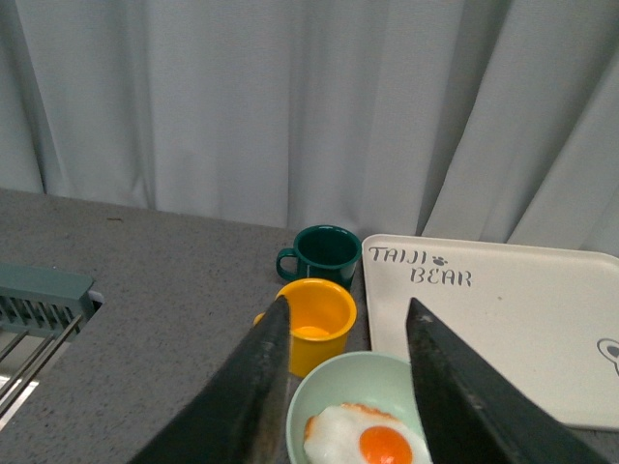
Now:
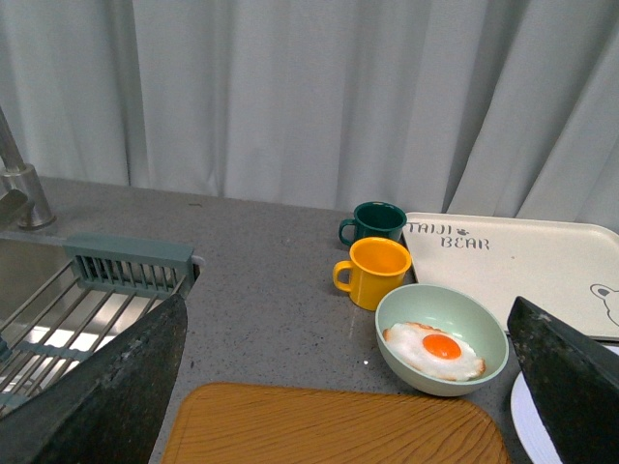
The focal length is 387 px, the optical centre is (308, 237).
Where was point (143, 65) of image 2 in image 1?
[30, 44]
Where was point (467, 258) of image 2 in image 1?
[442, 298]
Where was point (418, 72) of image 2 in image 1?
[381, 58]
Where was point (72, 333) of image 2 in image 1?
out of view
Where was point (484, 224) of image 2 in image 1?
[467, 251]
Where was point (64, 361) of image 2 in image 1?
out of view
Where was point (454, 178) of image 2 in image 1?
[431, 193]
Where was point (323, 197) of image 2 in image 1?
[271, 213]
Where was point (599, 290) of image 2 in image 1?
[608, 348]
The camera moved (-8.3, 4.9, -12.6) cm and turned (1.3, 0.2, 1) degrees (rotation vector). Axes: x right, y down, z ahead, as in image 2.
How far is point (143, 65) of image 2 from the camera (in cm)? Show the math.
In image 1: (30, 44)
Lens distortion: small
With the camera's turn undone = (30, 44) rotated by (-1.3, -0.2, -1) degrees = (28, 59)
Disparity in x = 28 − 143 = -115 px
Pixels from centre = 28 − 308 = -280 px
Depth = (focal length × move right − pixels from centre × move ahead) ÷ disparity = (387 × (-8.3) − (-280) × (-12.6)) ÷ (-115) = (-3212.1 − 3528) ÷ (-115) = -6740.1 ÷ (-115) = 58.6 cm
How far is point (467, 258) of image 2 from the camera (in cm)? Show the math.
In image 1: (442, 298)
Lens distortion: small
With the camera's turn undone = (442, 298) rotated by (-1.3, -0.2, -1) degrees = (442, 305)
Disparity in y = 305 − 258 = 47 px
Pixels from centre = 305 − 237 = 68 px
Depth = (focal length × move down − pixels from centre × move ahead) ÷ disparity = (387 × 4.9 − 68 × (-12.6)) ÷ 47 = (1896.3 − (-856.8)) ÷ 47 = 2753.1 ÷ 47 = 58.6 cm
